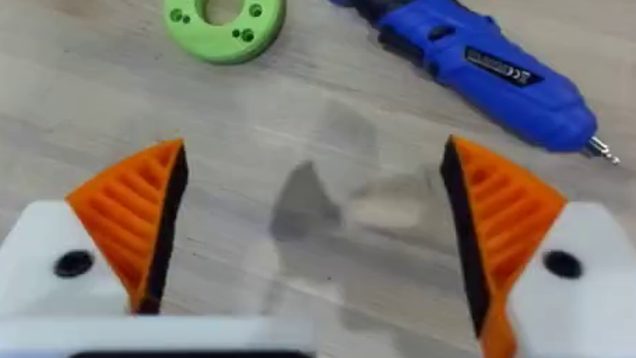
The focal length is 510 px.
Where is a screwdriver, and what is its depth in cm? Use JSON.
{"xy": [449, 38], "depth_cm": 33.0}
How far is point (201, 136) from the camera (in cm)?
39.1
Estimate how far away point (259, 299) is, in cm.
37.4
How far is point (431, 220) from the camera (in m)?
0.362
